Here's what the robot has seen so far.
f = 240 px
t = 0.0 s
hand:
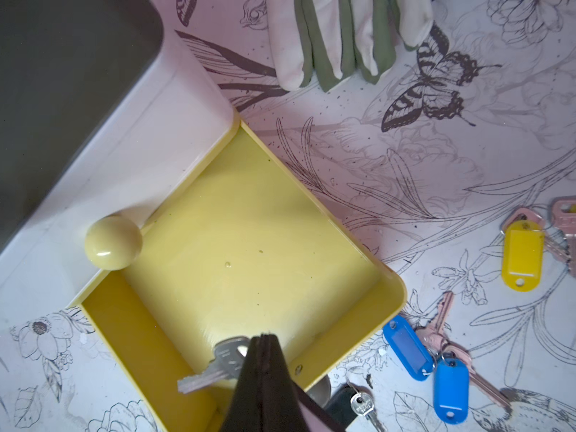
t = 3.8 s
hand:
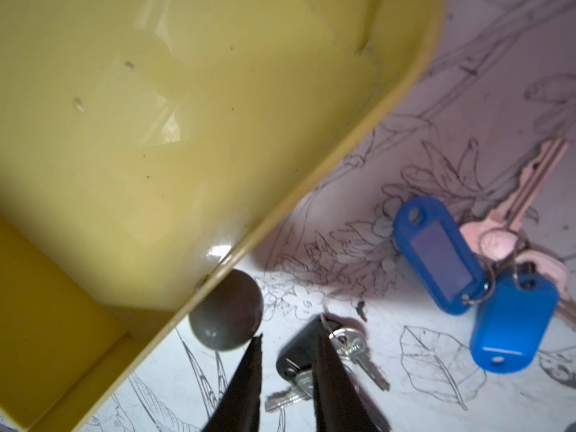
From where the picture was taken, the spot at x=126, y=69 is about 0.10 m away.
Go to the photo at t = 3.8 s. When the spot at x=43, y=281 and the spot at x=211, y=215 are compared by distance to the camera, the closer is the spot at x=211, y=215.
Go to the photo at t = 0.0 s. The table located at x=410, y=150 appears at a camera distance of 0.21 m.
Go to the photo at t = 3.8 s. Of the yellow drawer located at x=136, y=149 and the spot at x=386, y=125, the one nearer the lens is the spot at x=386, y=125.
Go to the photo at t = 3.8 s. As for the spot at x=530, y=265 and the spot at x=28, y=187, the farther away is the spot at x=28, y=187.
